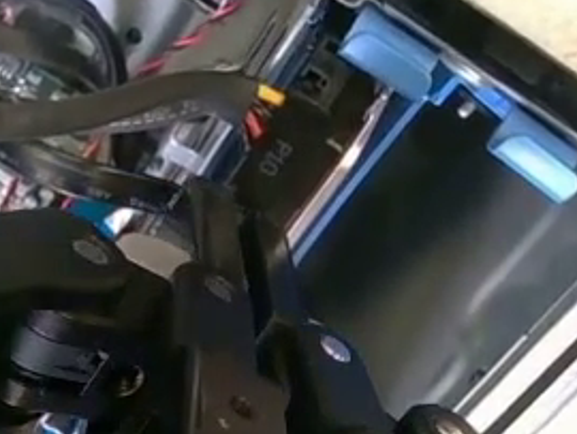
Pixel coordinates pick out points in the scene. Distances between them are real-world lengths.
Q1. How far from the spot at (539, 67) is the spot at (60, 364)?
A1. Somewhere around 4 in.

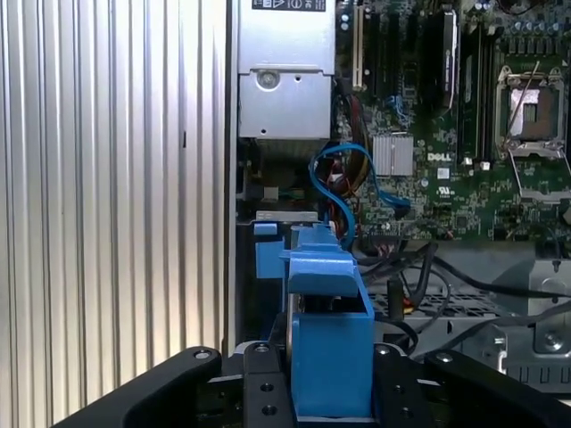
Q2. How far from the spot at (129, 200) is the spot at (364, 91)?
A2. Somewhere around 11 in.

